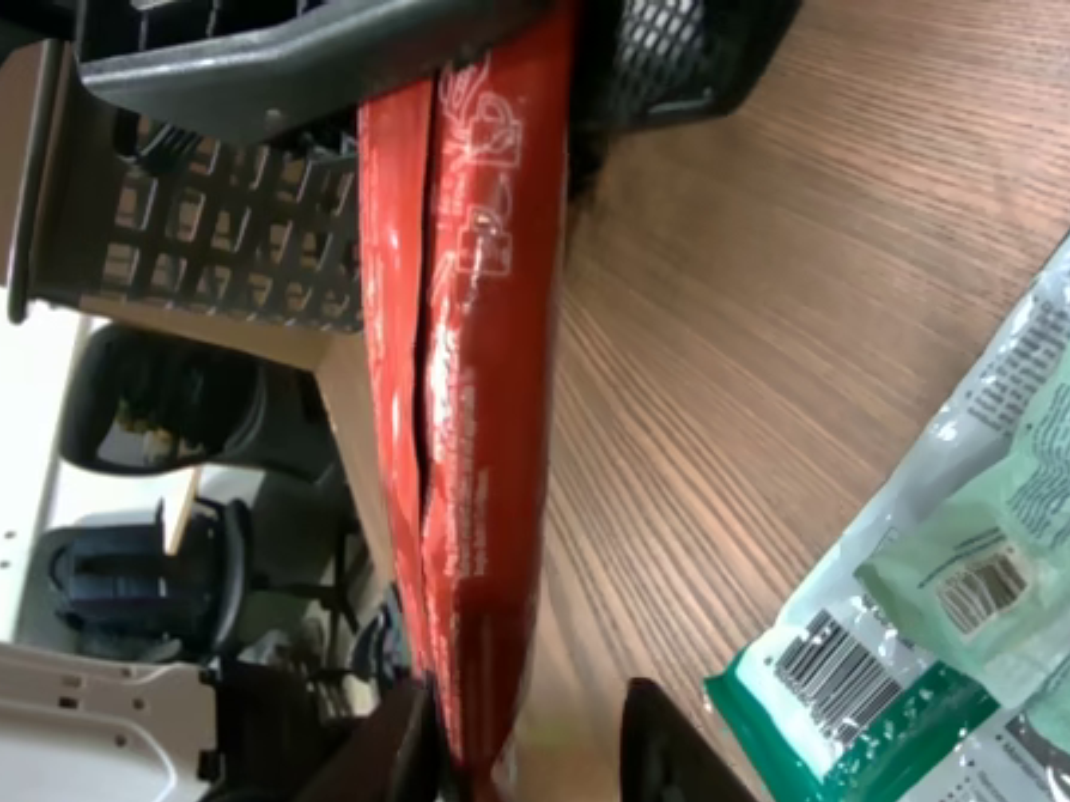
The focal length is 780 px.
What's the distance from my viewpoint to the barcode at [836, 678]? Answer in millimeters. Return JSON. -> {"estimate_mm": 255}
width of the barcode at [836, 678]? Answer in millimeters. Return JSON. -> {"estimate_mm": 34}
